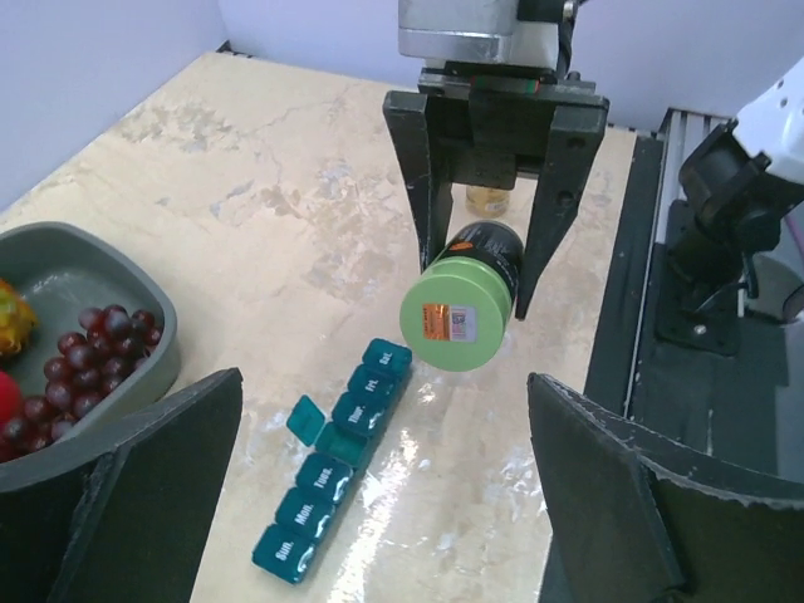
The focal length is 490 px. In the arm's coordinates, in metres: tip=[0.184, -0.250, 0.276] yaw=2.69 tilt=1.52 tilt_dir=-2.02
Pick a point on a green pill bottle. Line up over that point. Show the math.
Green pill bottle: pixel (456, 308)
Going straight down, the gripper lands at: (416, 564)
Error right in the picture: about 0.027 m
Error up in the picture: about 0.063 m
Picture right, in the arm's axes = (cos(yaw), sin(yaw)) = (cos(2.69), sin(2.69)) = (-0.900, 0.436)
Picture up, in the arm's axes = (-sin(yaw), cos(yaw)) = (-0.436, -0.900)
Move = error right * picture right + error up * picture up = 0.027 * (-0.900, 0.436) + 0.063 * (-0.436, -0.900) = (-0.052, -0.045) m
New position = tip + move = (0.184, -0.250) + (-0.052, -0.045) = (0.132, -0.295) m
Distance to move = sqrt((-0.052)^2 + (-0.045)^2) = 0.069 m
Lined up before the move (within 0.02 m)? 0.069 >= 0.02, so no
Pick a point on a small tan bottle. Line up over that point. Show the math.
Small tan bottle: pixel (484, 201)
Going straight down, the gripper lands at: (416, 564)
Error right in the picture: about 0.082 m
Error up in the picture: about 0.358 m
Picture right, in the arm's axes = (cos(yaw), sin(yaw)) = (cos(2.69), sin(2.69)) = (-0.900, 0.436)
Picture up, in the arm's axes = (-sin(yaw), cos(yaw)) = (-0.436, -0.900)
Move = error right * picture right + error up * picture up = 0.082 * (-0.900, 0.436) + 0.358 * (-0.436, -0.900) = (-0.230, -0.286) m
New position = tip + move = (0.184, -0.250) + (-0.230, -0.286) = (-0.046, -0.536) m
Distance to move = sqrt((-0.230)^2 + (-0.286)^2) = 0.367 m
Lined up before the move (within 0.02 m)? 0.367 >= 0.02, so no
